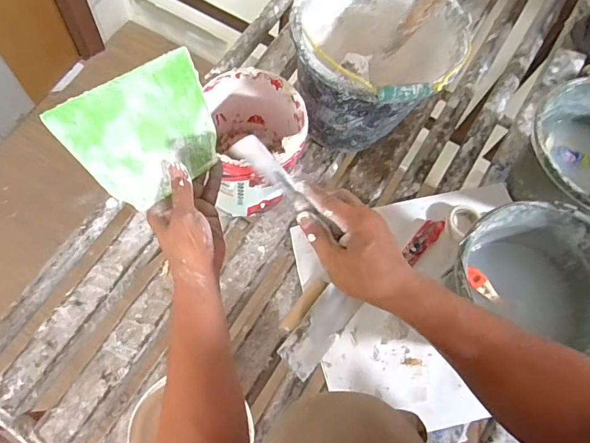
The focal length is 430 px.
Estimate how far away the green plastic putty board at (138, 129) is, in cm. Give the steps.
Endpoints: (41, 122), (190, 53)
True span ≈ 17.3 cm
Span in the image = √((190 − 41)² + (122 − 53)²) = 164 px
Distance = focal length × true span ÷ span in the image = 430 × 17.3 ÷ 164 = 45.4 cm
